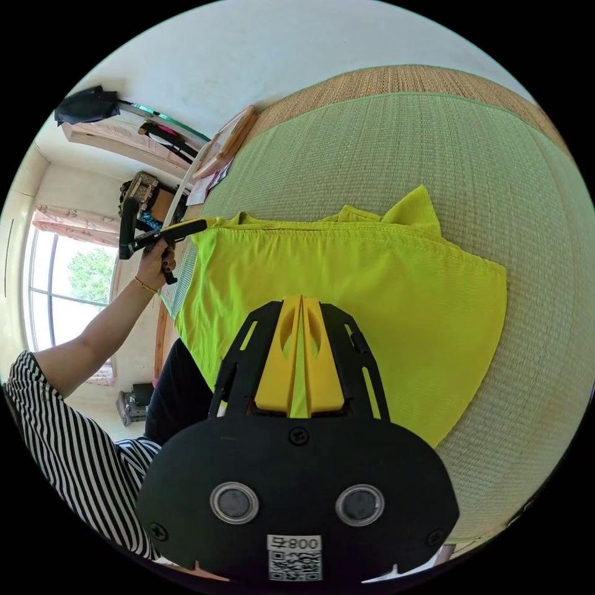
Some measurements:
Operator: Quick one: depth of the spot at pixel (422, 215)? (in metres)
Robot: I'd estimate 0.125 m.
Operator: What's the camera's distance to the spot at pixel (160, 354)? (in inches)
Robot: Around 105.5 in.
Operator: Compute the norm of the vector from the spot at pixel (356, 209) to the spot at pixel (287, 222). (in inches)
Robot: 4.6 in or so.
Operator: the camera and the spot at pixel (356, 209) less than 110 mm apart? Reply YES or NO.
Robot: NO
